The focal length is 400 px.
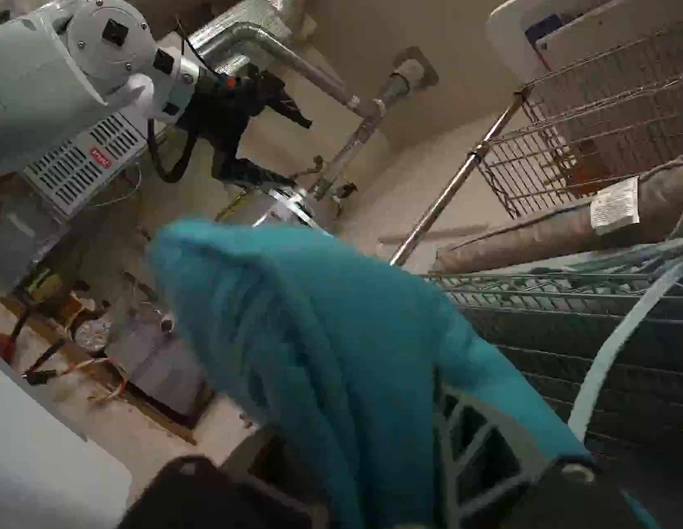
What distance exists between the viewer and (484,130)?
2422 mm

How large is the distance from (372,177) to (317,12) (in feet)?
4.12

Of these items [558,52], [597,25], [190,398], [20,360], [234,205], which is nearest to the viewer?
[597,25]

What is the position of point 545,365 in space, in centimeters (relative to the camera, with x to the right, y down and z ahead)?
(29.3, 14.5, 54.0)

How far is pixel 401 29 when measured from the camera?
248.2 cm

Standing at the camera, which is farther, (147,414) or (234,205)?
(234,205)

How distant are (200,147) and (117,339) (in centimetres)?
135.7

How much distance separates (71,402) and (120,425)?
24.7 centimetres

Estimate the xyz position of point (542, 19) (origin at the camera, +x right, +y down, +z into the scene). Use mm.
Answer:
(439, -550, 805)

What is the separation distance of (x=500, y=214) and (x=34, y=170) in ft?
6.62

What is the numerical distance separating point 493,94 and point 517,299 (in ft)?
7.78

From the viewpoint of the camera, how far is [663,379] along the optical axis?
38.6 cm

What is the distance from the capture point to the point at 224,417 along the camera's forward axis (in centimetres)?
203.5

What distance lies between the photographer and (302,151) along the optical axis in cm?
305.2

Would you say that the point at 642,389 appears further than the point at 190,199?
No

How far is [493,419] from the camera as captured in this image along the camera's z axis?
0.287 ft

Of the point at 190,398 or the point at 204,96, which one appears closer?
the point at 204,96

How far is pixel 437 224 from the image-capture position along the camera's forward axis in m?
1.93

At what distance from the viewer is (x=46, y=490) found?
0.48m

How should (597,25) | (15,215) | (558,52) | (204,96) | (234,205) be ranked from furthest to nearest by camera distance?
(234,205), (15,215), (558,52), (597,25), (204,96)

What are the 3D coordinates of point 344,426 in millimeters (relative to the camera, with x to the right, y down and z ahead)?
(0, 36, 86)

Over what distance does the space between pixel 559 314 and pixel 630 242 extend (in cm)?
11.8

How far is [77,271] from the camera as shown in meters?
2.23
